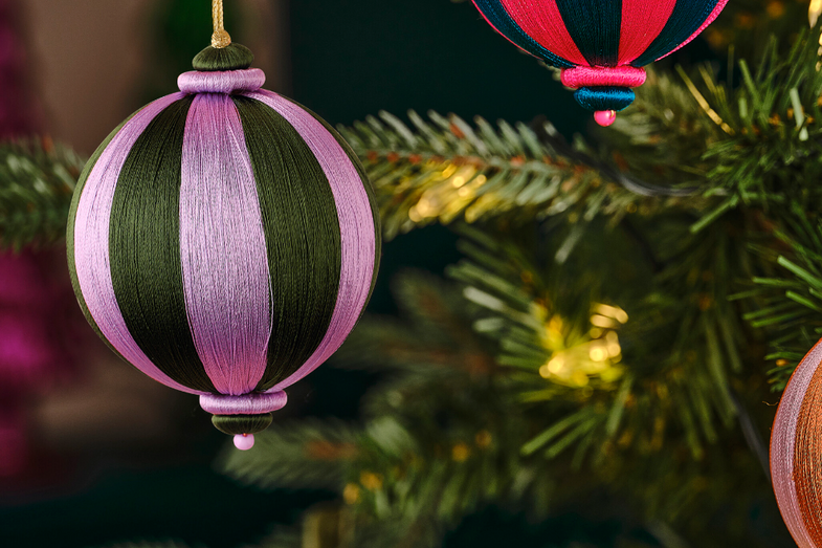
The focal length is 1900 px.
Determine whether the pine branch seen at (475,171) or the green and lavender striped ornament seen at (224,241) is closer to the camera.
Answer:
Closer: the green and lavender striped ornament
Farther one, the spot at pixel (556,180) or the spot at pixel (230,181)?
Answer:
The spot at pixel (556,180) lies farther out.
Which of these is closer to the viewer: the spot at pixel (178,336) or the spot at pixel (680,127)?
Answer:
The spot at pixel (178,336) is in front.
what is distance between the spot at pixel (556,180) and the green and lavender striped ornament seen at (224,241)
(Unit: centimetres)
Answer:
It's about 13.9 cm.
